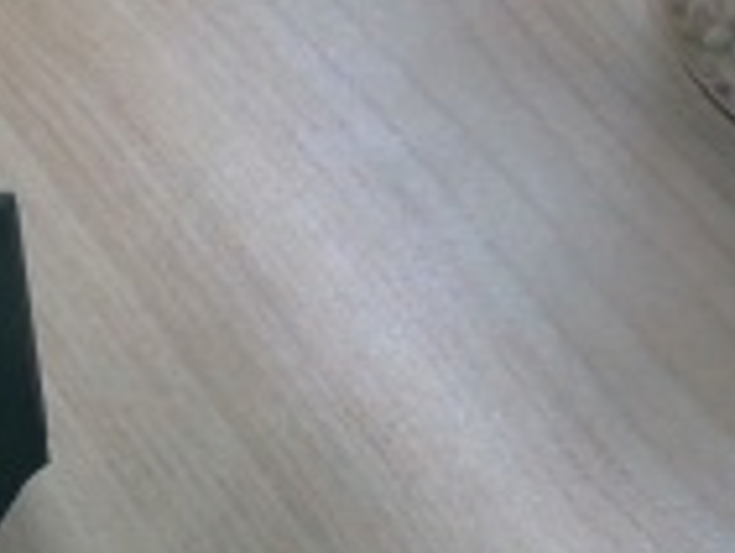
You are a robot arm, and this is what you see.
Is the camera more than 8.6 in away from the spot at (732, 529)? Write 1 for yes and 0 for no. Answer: 0
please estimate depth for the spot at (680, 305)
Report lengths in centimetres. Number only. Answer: 10.8
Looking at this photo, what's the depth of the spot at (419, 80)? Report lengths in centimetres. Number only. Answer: 12.2
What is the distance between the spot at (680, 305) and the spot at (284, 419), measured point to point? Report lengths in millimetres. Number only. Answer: 39
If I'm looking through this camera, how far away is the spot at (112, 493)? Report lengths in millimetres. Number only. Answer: 103
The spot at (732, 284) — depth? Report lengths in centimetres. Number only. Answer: 10.8
